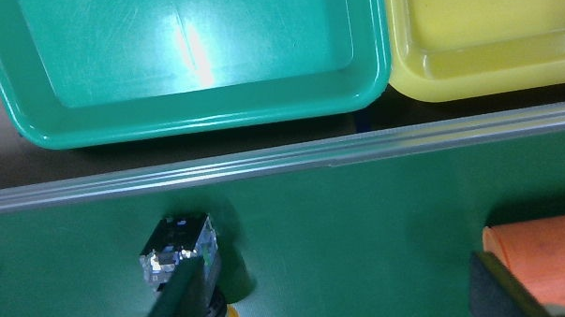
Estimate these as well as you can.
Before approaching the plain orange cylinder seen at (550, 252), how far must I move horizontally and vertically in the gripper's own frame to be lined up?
11.1 cm to the right, 2.1 cm down
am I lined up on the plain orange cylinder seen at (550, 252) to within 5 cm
nope
